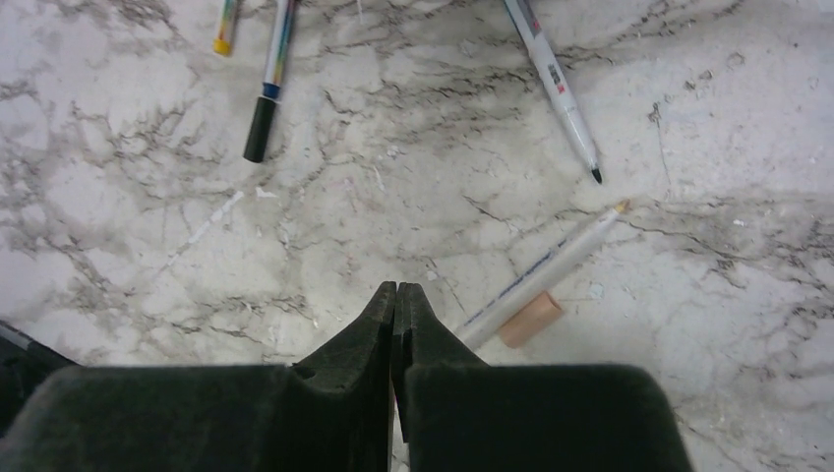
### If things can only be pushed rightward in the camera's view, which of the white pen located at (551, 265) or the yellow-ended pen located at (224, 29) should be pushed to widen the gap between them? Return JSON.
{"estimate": "the white pen"}

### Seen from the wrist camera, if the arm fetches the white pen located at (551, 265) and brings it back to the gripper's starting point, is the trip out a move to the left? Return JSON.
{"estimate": "no"}

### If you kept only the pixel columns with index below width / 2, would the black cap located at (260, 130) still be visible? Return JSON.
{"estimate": "yes"}

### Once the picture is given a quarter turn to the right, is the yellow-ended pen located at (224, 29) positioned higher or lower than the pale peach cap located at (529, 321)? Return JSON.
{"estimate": "higher"}

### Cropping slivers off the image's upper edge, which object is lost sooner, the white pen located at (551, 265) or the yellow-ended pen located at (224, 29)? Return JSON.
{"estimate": "the yellow-ended pen"}

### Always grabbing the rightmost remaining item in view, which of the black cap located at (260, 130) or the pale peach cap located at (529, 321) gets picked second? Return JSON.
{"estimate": "the black cap"}

